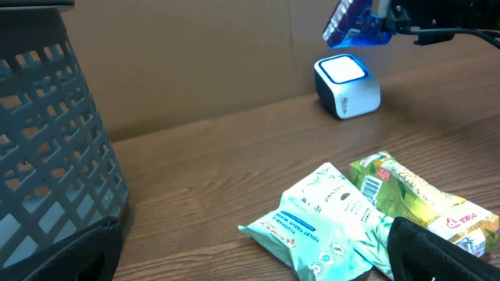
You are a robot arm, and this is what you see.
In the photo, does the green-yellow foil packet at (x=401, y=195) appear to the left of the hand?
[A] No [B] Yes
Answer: A
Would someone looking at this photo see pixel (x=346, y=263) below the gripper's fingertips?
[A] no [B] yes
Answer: B
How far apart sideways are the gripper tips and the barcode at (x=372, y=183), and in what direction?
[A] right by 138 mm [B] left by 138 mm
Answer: A
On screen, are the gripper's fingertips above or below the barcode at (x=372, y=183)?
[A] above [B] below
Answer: B
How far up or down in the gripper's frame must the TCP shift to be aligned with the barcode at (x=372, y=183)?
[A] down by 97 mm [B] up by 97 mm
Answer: A
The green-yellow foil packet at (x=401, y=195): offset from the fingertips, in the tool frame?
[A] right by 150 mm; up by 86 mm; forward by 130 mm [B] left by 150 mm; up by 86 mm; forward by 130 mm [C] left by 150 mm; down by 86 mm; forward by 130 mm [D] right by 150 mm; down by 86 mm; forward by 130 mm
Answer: D
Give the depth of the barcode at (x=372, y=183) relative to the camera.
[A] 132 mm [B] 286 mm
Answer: B
